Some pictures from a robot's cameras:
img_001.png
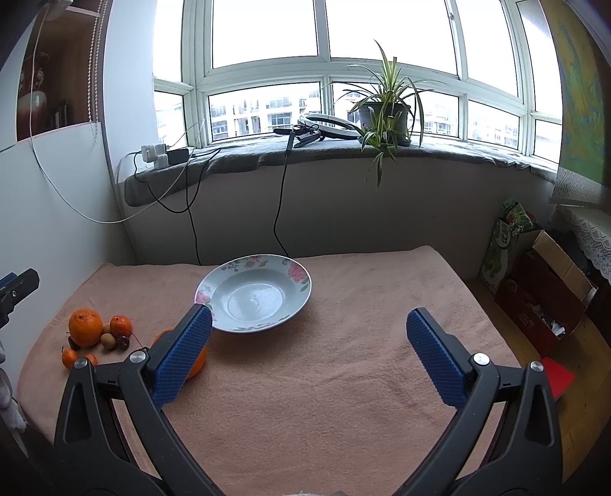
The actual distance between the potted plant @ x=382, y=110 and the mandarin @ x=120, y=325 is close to 604 mm.
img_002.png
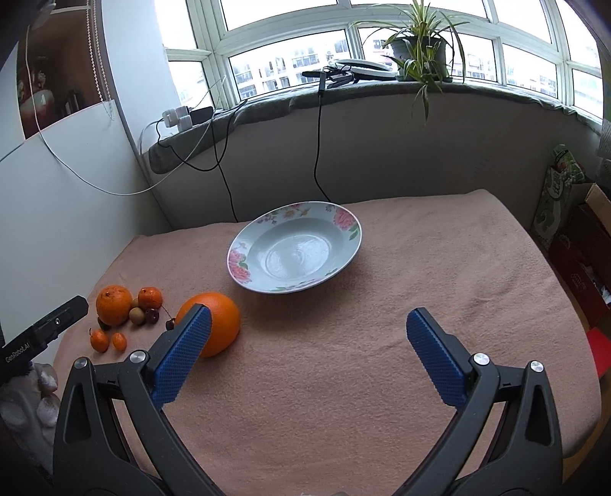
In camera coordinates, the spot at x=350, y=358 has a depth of 192 mm.
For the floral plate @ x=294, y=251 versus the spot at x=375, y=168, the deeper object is the spot at x=375, y=168.
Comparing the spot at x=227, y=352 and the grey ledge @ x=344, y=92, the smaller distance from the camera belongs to the spot at x=227, y=352.
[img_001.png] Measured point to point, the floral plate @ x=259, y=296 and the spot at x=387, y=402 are 245 mm apart.
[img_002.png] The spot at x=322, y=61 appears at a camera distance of 957 mm.
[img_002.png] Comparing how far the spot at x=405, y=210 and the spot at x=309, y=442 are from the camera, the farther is the spot at x=405, y=210.
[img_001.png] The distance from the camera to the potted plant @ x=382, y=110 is 396 mm.
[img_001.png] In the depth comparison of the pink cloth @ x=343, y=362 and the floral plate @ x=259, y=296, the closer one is the pink cloth.
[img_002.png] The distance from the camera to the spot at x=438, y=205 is 340 mm.
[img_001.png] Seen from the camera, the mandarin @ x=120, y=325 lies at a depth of 267 mm.
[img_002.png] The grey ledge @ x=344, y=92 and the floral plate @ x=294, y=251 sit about 332 mm from each other.
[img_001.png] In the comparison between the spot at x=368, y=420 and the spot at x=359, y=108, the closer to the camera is the spot at x=368, y=420.
